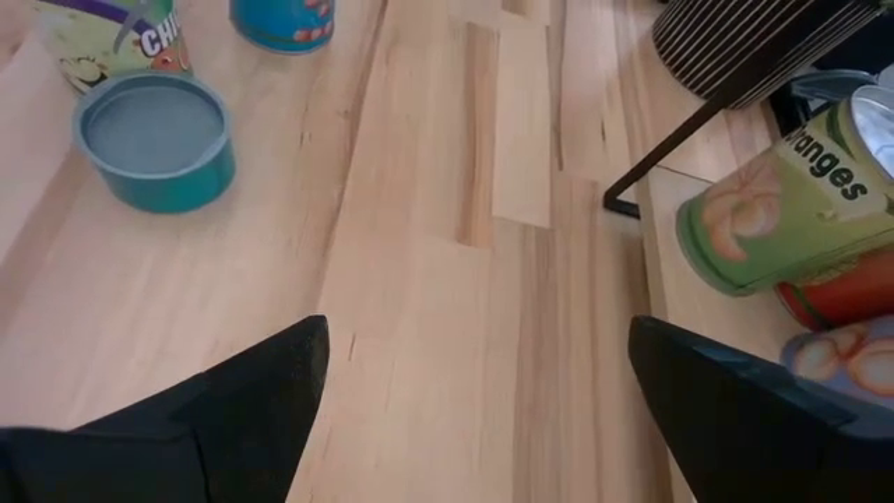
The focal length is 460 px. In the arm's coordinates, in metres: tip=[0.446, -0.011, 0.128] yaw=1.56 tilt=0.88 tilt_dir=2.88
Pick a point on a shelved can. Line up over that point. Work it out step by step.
Shelved can: at (287, 25)
Spot straight below the gripper: (384, 414)
Offset right in the picture ≈ -0.082 m
Offset up in the picture ≈ 0.222 m
Picture right, in the arm's axes = (cos(yaw), sin(yaw)) = (cos(1.56), sin(1.56)) = (0.011, 1.000)
Picture up, in the arm's axes = (-sin(yaw), cos(yaw)) = (-1.000, 0.011)
Move = offset right * picture right + offset up * picture up = -0.082 * (0.011, 1.000) + 0.222 * (-1.000, 0.011) = (-0.223, -0.080) m
Target = tip + move = (0.446, -0.011) + (-0.223, -0.080) = (0.223, -0.091) m
Distance to move = sqrt((-0.223)^2 + (-0.080)^2) = 0.237 m
Already lined up (within 0.02 m)? 0.237 >= 0.02, so no
